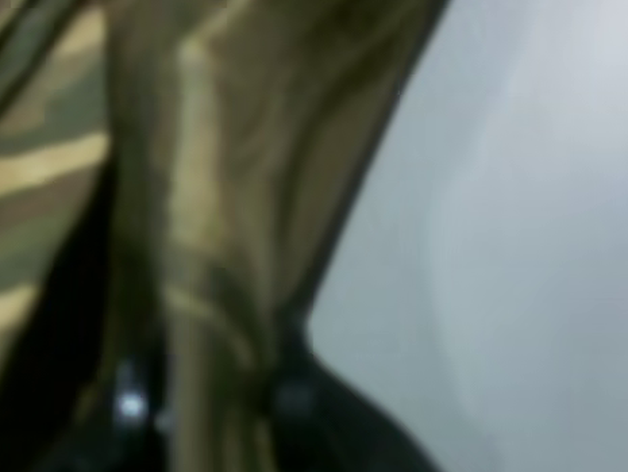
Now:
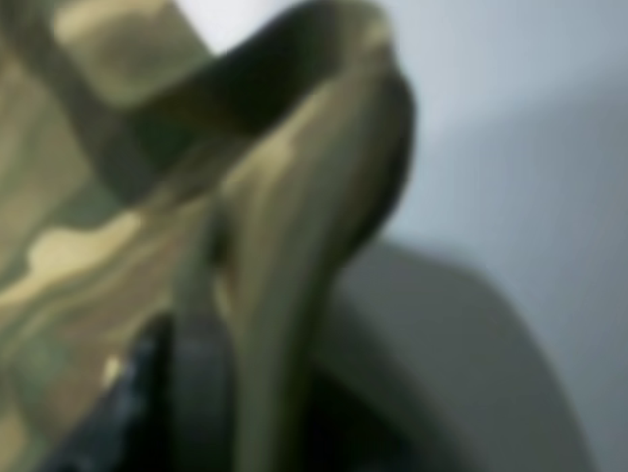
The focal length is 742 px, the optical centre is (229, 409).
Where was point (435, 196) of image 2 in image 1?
out of view
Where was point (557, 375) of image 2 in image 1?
out of view
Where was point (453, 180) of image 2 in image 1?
out of view
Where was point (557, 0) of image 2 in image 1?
out of view
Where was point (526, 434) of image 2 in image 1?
out of view
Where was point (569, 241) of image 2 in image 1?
out of view
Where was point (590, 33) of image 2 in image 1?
out of view
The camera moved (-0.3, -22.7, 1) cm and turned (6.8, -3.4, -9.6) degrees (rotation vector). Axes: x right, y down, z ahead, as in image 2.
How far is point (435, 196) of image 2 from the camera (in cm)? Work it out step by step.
In image 1: out of view, so can't triangulate
Depth ≈ 17.2 cm
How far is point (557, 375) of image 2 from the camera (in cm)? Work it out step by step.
In image 1: out of view, so can't triangulate
Depth ≈ 15.6 cm
